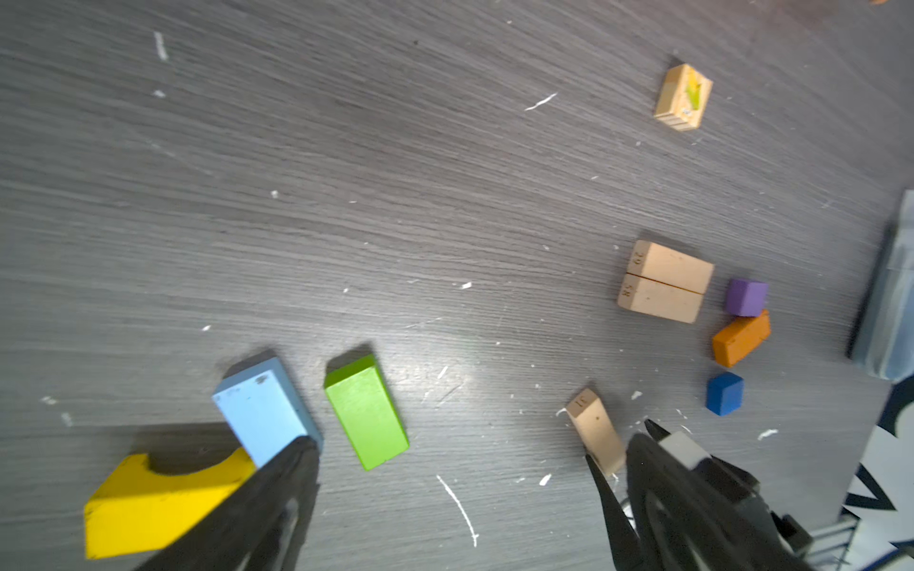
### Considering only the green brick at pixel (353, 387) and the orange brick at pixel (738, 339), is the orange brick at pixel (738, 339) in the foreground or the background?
the background

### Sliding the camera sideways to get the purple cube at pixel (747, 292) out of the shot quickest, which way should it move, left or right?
left

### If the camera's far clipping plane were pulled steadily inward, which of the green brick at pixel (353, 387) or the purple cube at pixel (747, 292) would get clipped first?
the purple cube

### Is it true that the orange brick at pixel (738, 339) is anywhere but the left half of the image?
yes

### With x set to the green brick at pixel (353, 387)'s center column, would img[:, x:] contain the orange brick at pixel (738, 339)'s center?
yes

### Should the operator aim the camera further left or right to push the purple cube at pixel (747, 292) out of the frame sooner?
left

